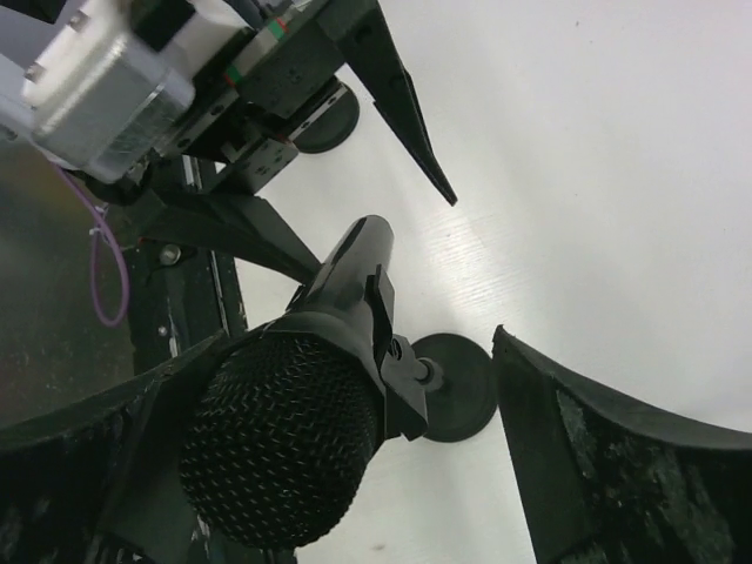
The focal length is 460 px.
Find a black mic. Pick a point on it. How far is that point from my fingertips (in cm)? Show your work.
Where the fingertips would meet: at (360, 345), depth: about 14.9 cm
Black mic: at (307, 398), depth: about 10.2 cm
Forward = object depth - fingertip depth = 10.2 - 14.9 = -4.7 cm
Right of the fingertips: about -1.0 cm
Down from the fingertips: about 0.6 cm
Distance = sqrt(forward^2 + right^2 + down^2) = sqrt((-4.7)^2 + (-1.0)^2 + 0.6^2) = 4.8 cm
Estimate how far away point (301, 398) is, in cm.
10.2
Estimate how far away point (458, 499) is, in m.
0.445
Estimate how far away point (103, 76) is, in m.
0.120
